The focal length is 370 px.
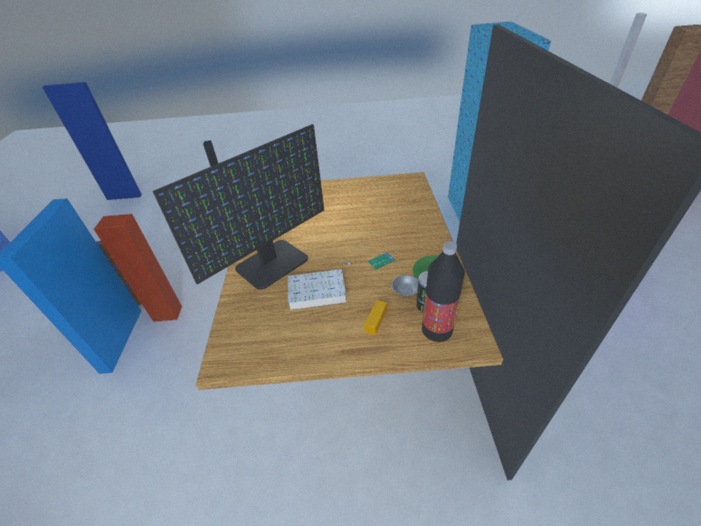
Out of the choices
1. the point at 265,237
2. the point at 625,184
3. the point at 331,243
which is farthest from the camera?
the point at 331,243

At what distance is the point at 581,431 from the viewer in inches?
68.47

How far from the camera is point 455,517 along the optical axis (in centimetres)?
151.5

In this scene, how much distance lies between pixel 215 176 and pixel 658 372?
7.573 ft

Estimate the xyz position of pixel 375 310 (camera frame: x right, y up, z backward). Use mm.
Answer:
(73, -137, -1096)

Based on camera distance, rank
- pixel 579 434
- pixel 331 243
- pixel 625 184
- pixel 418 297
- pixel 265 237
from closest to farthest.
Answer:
1. pixel 625 184
2. pixel 418 297
3. pixel 265 237
4. pixel 331 243
5. pixel 579 434

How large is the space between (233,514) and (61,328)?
1224mm

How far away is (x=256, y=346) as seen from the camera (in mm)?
1066

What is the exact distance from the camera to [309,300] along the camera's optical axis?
114.4 cm

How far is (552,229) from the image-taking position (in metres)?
1.10

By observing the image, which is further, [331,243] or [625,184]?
[331,243]

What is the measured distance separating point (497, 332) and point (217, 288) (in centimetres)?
185.2

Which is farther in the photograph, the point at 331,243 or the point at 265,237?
the point at 331,243

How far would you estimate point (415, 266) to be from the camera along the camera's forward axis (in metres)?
1.25

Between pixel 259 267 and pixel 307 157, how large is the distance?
0.41m

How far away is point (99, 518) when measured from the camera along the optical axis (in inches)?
62.36

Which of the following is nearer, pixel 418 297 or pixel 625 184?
pixel 625 184

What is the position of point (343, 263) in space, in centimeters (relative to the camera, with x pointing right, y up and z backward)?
(-2.7, 0.1, -130.5)

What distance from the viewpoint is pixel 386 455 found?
5.600 feet

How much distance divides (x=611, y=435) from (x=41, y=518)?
8.364 feet

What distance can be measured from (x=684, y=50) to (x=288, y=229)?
82.56 inches

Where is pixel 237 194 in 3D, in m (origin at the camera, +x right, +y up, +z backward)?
(-0.331, 0.201, -1.091)

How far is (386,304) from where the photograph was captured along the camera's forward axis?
3.652 ft
